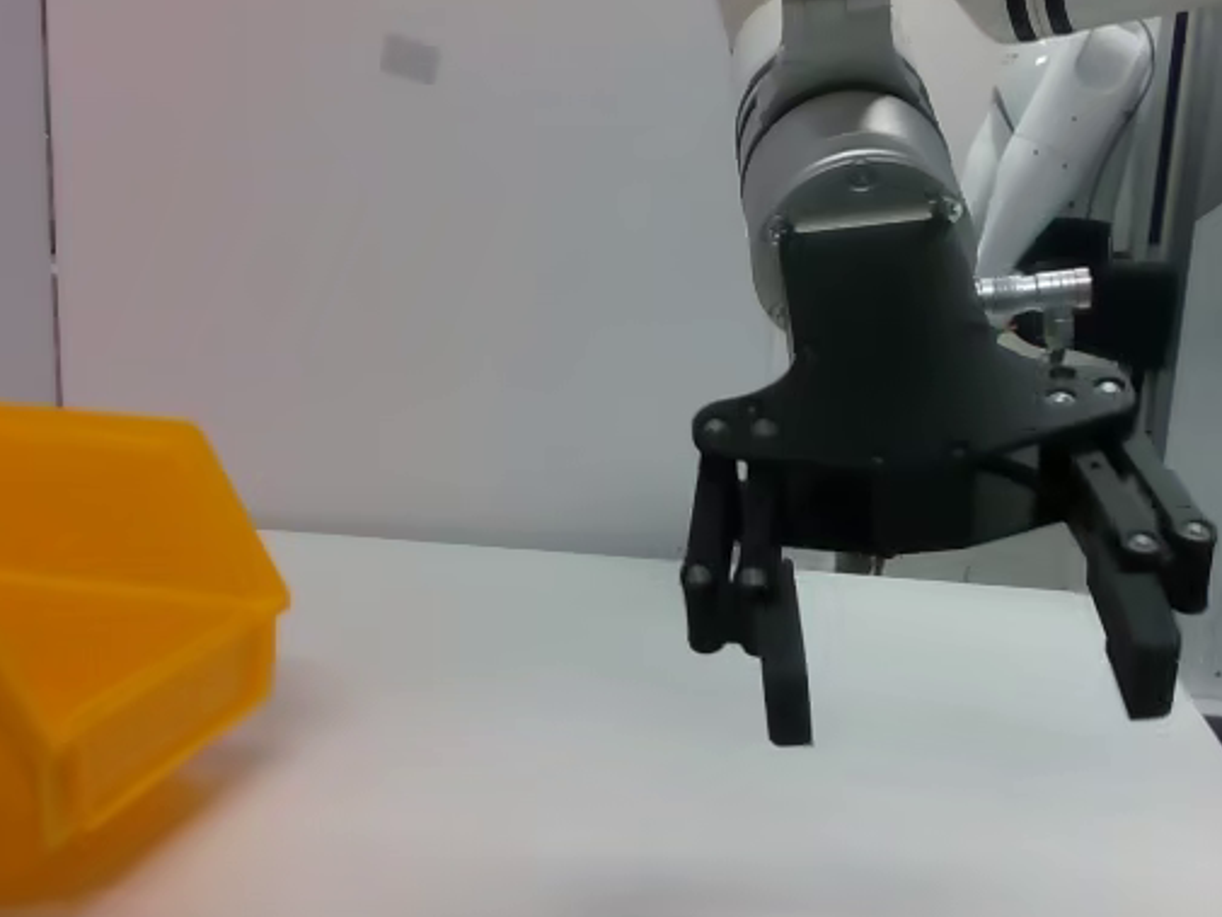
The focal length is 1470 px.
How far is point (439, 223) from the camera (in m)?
0.808
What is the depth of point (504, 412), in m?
0.829
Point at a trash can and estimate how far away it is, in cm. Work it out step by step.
Position in the image: (61, 688)
Edges: (100, 414), (100, 864)
Apparent size = 864 - 414 = 450 px
Actual size ~ 15.5 cm
Depth = focal length * actual size / apparent size = 1470 * 15.5 / 450 = 50.6 cm
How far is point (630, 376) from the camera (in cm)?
82.1
